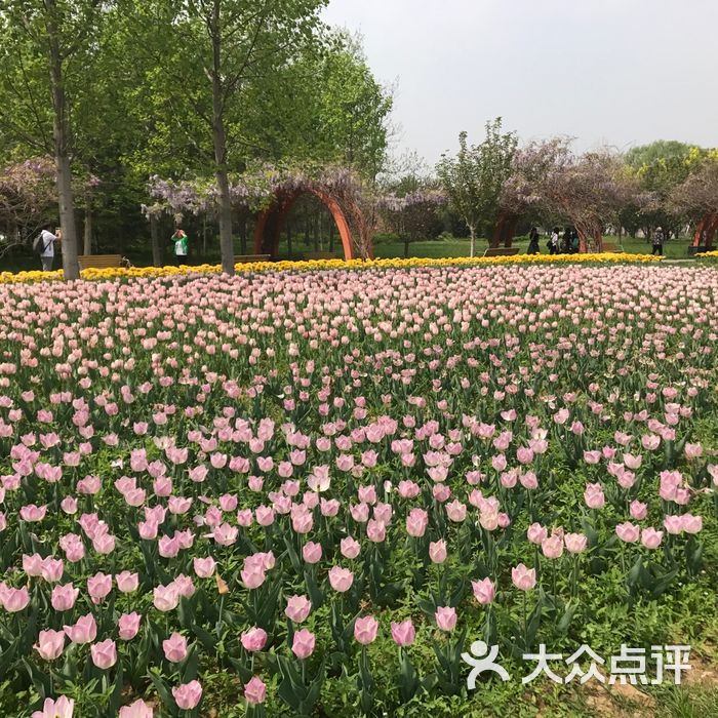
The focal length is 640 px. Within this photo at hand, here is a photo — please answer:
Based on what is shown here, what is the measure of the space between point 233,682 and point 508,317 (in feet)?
19.1

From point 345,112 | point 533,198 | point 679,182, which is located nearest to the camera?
point 533,198

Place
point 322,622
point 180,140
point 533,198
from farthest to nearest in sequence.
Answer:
1. point 533,198
2. point 180,140
3. point 322,622

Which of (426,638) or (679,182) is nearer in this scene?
(426,638)

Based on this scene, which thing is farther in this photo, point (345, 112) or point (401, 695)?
point (345, 112)

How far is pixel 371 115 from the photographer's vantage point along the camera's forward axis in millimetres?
35406

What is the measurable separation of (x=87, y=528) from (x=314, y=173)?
1841 centimetres

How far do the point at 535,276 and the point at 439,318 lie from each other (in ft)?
16.3

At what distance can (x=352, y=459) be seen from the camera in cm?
341

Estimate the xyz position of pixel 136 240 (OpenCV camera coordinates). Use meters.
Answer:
(-13.22, -7.05, 38.09)

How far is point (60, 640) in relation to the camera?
6.50 ft

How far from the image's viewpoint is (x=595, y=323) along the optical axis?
766cm

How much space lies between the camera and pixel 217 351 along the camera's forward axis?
661 cm

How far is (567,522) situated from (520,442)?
978mm

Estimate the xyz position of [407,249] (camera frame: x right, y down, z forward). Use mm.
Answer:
(2914, -6533, 38281)

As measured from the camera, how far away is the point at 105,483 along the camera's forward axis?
380 centimetres

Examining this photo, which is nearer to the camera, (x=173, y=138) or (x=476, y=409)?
(x=476, y=409)

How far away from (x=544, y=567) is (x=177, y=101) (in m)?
14.3

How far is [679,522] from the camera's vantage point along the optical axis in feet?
8.77

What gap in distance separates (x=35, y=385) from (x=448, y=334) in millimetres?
4083

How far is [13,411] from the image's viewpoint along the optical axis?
4.14 metres

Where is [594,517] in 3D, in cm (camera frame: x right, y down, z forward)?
(119, 80, 324)

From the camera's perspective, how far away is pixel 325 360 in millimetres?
6199
